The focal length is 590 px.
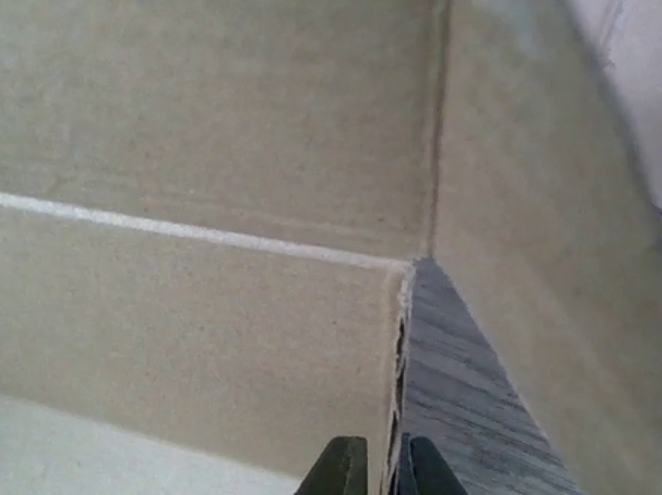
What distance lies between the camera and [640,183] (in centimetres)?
21.8

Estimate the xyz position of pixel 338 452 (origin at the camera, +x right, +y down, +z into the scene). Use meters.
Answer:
(0.001, 0.030, 0.085)

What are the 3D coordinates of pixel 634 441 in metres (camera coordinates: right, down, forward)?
(0.100, 0.064, 0.184)

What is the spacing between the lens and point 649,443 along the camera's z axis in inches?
7.38

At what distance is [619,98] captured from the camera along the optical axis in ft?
0.85

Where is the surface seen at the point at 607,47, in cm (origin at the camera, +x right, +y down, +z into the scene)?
(13.6, -9.9, 28.1)

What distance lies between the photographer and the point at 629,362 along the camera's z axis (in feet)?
0.62

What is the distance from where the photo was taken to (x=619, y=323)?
19.4 centimetres

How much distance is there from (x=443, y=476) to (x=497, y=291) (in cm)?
13.2

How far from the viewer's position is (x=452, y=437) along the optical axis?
22.4 centimetres

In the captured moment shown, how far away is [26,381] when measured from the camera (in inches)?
7.16

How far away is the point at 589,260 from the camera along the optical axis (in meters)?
0.20

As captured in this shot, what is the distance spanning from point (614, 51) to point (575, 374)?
0.17 metres

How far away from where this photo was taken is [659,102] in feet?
0.85
